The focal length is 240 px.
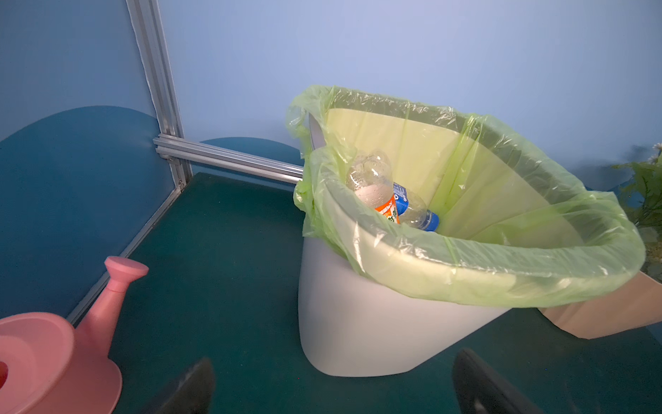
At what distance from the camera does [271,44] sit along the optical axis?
0.433m

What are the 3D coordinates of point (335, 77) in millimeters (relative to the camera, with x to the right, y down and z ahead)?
(7, -220, 459)

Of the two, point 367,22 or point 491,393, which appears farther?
point 367,22

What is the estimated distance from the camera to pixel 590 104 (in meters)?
0.461

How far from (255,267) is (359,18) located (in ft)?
1.404

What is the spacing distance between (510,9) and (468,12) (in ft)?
0.197

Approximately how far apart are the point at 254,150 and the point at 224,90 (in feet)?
0.394

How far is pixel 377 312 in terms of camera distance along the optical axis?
0.669 feet

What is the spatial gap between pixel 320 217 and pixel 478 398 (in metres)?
0.106

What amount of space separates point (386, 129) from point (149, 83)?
44.8 centimetres

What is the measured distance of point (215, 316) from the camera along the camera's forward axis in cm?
35.5

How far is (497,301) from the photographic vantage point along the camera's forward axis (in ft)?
0.454

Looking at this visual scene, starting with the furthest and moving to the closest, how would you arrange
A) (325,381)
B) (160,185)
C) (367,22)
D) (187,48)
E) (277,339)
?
(160,185) > (187,48) > (367,22) > (277,339) > (325,381)

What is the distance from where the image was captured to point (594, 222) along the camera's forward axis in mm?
195

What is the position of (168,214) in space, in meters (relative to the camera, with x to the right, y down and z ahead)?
(-0.325, 0.017, 0.471)

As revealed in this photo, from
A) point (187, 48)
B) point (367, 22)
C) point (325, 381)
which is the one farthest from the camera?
point (187, 48)

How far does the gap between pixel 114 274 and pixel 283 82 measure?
1.265 feet

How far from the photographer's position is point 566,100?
0.460 metres

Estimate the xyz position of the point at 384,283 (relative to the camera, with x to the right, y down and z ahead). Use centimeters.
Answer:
(2.9, 4.0, 12.9)

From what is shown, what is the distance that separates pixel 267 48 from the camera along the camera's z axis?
43.6 centimetres

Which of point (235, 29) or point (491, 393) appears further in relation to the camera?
point (235, 29)

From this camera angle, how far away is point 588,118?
477 millimetres

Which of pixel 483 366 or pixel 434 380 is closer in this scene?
pixel 483 366
